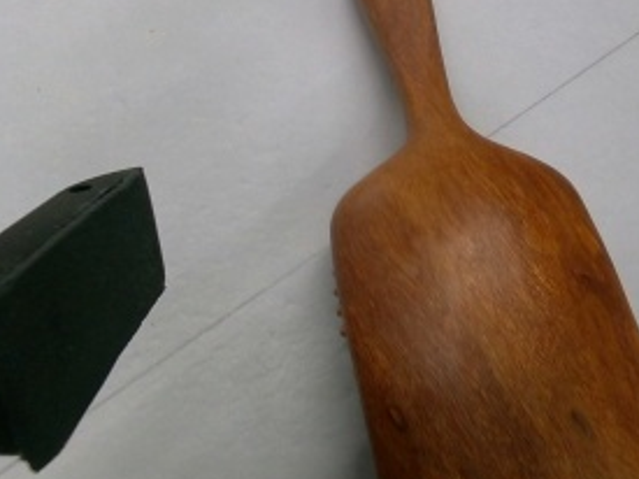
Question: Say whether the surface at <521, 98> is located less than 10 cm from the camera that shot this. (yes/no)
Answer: no

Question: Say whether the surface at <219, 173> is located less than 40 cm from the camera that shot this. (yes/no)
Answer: yes

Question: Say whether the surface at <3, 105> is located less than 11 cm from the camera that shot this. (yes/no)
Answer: no

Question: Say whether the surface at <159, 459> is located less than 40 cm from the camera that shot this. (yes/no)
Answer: yes

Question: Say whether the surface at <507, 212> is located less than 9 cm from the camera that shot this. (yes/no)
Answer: no

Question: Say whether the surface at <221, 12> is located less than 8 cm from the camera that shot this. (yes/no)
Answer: no

